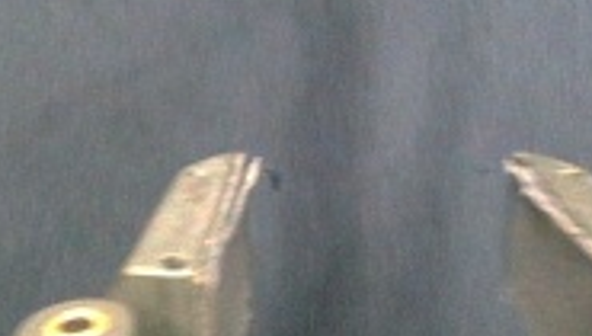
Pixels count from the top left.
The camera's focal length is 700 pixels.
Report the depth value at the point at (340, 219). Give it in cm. ~15.6 cm.
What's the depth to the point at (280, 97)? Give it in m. ~0.172 m.
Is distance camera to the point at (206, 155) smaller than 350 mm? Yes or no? Yes.
